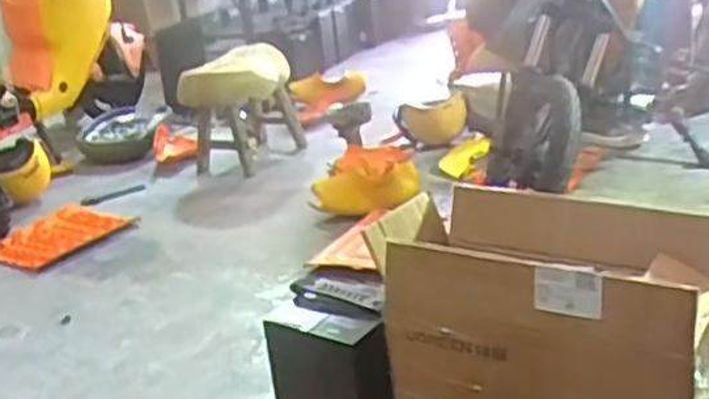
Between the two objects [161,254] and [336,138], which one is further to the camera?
[336,138]

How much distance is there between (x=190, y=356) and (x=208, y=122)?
1.906 feet

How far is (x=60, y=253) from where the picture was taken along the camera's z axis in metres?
1.580

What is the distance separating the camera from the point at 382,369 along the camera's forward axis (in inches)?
39.61

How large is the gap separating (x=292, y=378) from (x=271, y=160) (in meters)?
0.939

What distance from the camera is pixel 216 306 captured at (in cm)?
152.1

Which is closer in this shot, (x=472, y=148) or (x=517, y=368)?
(x=517, y=368)

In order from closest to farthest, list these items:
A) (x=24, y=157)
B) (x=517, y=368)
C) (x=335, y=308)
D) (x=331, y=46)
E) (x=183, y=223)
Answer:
(x=517, y=368) < (x=335, y=308) < (x=24, y=157) < (x=183, y=223) < (x=331, y=46)

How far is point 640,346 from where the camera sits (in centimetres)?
82.9

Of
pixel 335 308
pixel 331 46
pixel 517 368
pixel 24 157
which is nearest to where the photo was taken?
pixel 517 368

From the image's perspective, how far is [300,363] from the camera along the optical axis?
1024 mm

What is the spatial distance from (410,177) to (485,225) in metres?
0.774

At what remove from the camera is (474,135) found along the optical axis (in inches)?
85.61

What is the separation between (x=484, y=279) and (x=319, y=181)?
1081 mm

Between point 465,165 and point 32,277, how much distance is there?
112.0cm

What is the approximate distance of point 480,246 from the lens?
108.1 centimetres

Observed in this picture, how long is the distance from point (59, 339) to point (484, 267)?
81.2 centimetres

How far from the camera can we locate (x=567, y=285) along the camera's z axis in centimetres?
82.8

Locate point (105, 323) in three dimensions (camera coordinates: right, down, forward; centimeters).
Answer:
(-43.0, 21.4, 143.2)

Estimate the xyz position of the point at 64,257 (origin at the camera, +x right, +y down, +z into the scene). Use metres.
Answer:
(-0.551, 0.109, 1.580)

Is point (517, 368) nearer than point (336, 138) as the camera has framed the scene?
Yes

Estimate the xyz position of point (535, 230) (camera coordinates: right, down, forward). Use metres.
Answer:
(0.217, 0.038, 1.007)

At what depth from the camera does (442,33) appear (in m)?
2.397
